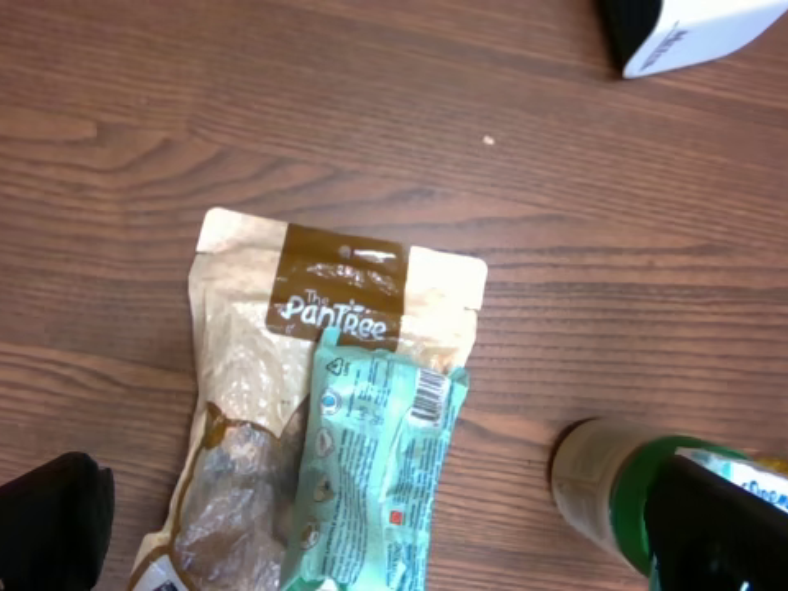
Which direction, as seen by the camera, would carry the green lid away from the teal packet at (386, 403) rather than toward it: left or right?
Right.

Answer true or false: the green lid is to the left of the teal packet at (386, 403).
False.

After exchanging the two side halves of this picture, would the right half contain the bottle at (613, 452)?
No.

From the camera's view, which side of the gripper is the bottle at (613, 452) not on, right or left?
Left.

